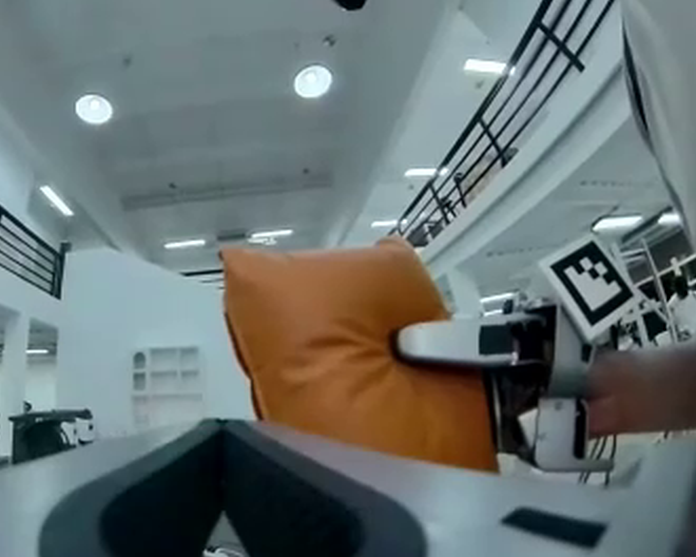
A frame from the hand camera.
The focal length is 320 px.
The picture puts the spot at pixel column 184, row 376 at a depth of 11.9 feet.
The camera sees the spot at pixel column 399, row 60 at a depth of 14.3 feet.
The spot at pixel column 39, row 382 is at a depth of 14.7 feet.
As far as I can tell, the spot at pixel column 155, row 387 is 11.3 feet from the camera.
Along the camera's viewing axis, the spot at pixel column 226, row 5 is 10.8 feet out.
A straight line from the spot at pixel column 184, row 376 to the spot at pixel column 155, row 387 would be 1.4 feet long.
